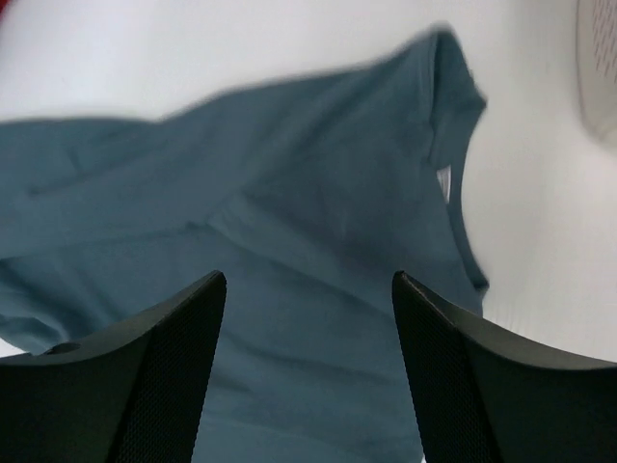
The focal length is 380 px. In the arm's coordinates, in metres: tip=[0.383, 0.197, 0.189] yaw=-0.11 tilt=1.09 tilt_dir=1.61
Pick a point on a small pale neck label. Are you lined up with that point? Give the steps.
Small pale neck label: at (442, 182)
Spot straight below the gripper: (367, 290)
Offset right in the picture ≈ 0.063 m
Offset up in the picture ≈ 0.086 m
Picture right, in the arm's axes = (cos(yaw), sin(yaw)) = (cos(-0.11), sin(-0.11)) = (0.994, -0.110)
Picture up, in the arm's axes = (-sin(yaw), cos(yaw)) = (0.110, 0.994)
Move = offset right × picture right + offset up × picture up = 0.063 × (0.994, -0.110) + 0.086 × (0.110, 0.994) = (0.072, 0.079) m
Target = tip + move = (0.383, 0.197) + (0.072, 0.079) = (0.455, 0.276) m
Distance to move = √(0.072² + 0.079²) = 0.107 m
Lined up (within 0.02 m)? 0.107 ≥ 0.02, so no
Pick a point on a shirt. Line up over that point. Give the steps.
Shirt: at (289, 193)
Spot straight below the gripper: (367, 290)
Offset right in the picture ≈ -0.066 m
Offset up in the picture ≈ 0.085 m
Picture right, in the arm's axes = (cos(yaw), sin(yaw)) = (cos(-0.11), sin(-0.11)) = (0.994, -0.110)
Picture up, in the arm's axes = (-sin(yaw), cos(yaw)) = (0.110, 0.994)
Move = offset right × picture right + offset up × picture up = -0.066 × (0.994, -0.110) + 0.085 × (0.110, 0.994) = (-0.056, 0.092) m
Target = tip + move = (0.383, 0.197) + (-0.056, 0.092) = (0.327, 0.289) m
Distance to move = √((-0.056)² + 0.092²) = 0.108 m
Lined up already (within 0.02 m)? 0.108 ≥ 0.02, so no
